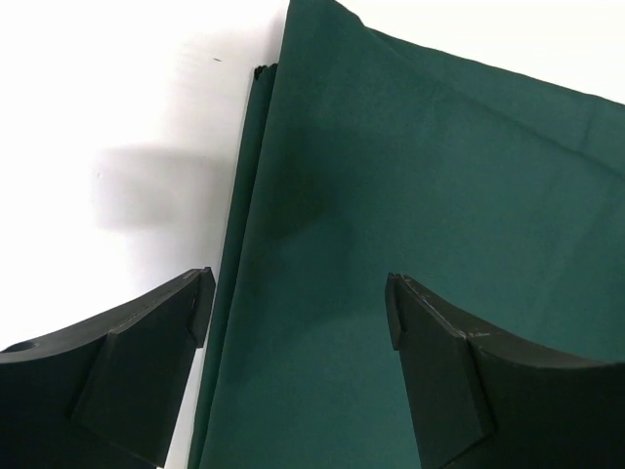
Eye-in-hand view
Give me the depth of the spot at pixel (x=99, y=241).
0.153 m
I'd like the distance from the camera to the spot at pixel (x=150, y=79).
0.144 m
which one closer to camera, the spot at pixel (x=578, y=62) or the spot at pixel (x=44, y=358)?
The spot at pixel (x=44, y=358)
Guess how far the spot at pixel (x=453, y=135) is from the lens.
0.210 m
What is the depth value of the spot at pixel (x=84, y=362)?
0.073 m
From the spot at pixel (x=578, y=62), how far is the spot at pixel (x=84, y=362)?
0.291 m
